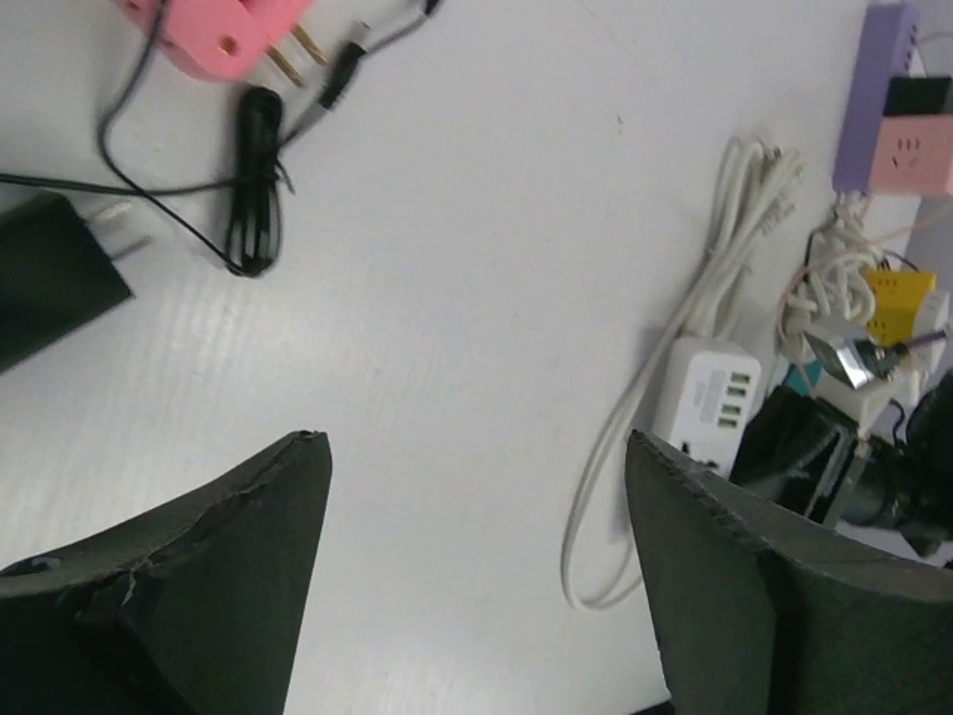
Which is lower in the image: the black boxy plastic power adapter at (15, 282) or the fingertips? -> the fingertips
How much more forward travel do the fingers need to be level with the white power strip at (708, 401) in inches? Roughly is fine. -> 7 inches
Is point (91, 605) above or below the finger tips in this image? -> below
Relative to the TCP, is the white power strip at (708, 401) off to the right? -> yes
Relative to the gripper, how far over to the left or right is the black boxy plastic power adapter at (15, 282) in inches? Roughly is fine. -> left 5 inches
